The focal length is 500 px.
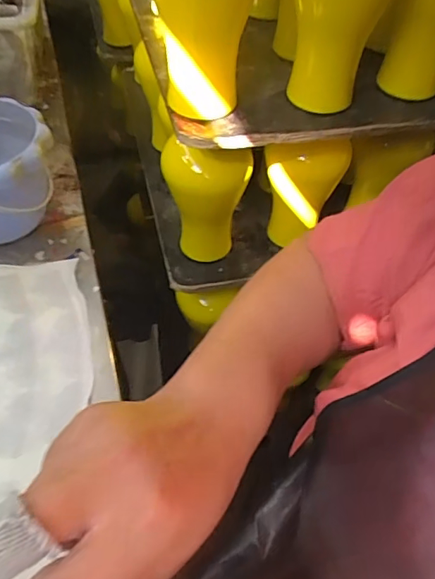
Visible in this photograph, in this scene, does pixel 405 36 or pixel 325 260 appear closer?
pixel 325 260

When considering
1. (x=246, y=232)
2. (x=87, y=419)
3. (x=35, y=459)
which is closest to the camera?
(x=87, y=419)

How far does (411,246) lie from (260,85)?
359mm

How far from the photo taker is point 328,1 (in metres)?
0.425

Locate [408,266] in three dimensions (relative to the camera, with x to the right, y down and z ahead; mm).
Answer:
(114, -14, 291)

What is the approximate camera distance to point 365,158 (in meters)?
0.660

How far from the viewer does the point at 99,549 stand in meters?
0.184

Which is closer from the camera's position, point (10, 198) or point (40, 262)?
point (10, 198)

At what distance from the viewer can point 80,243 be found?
0.605 metres

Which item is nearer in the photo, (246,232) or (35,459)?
(35,459)

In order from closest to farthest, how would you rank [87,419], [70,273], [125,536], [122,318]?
[125,536]
[87,419]
[70,273]
[122,318]

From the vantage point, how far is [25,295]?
53.7 centimetres

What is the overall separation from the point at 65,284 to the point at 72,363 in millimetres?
107

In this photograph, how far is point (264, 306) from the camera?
34.8cm

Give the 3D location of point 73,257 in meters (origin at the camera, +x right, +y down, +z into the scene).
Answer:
(-0.167, -0.037, 0.591)

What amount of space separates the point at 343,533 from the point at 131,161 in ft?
3.869

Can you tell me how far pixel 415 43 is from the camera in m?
0.487

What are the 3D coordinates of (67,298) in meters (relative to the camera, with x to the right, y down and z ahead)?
(-0.161, 0.010, 0.547)

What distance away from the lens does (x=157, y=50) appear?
23.41 inches

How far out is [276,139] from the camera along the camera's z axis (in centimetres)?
49.3

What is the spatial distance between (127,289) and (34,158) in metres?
0.610

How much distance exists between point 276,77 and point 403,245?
1.184 feet

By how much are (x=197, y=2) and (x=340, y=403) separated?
0.329 meters
